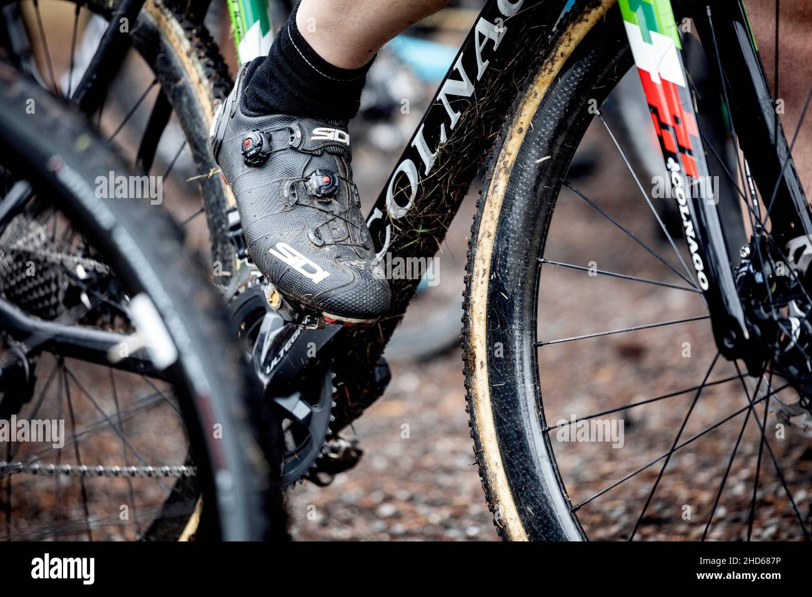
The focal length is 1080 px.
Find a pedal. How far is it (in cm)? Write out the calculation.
Pixel: (292, 310)
Edges: (265, 292), (321, 328)
Span in pixels = sqrt((321 - 265)^2 + (328 - 292)^2) = 67 px
Actual span ≈ 6.8 cm
Distance = focal length * actual span / span in pixels = 1080 * 6.8 / 67 = 109.6 cm
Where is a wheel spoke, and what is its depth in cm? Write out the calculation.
Pixel: (679, 447)
Edges: (571, 510), (787, 383)
Span in pixels = sqrt((787 - 571)^2 + (510 - 383)^2) = 251 px
Actual span ≈ 24.6 cm
Distance = focal length * actual span / span in pixels = 1080 * 24.6 / 251 = 105.8 cm
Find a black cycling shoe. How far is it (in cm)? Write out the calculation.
Pixel: (301, 211)
Edges: (235, 82), (360, 323)
Span in pixels = sqrt((360 - 235)^2 + (323 - 82)^2) = 271 px
Actual span ≈ 26.8 cm
Distance = focal length * actual span / span in pixels = 1080 * 26.8 / 271 = 106.8 cm
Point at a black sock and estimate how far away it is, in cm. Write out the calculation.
Pixel: (300, 80)
Edges: (245, 70), (360, 92)
Span in pixels = sqrt((360 - 245)^2 + (92 - 70)^2) = 117 px
Actual span ≈ 11.5 cm
Distance = focal length * actual span / span in pixels = 1080 * 11.5 / 117 = 106.2 cm
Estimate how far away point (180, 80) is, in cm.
124.4
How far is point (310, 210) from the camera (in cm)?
106.8
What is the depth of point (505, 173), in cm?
107.3
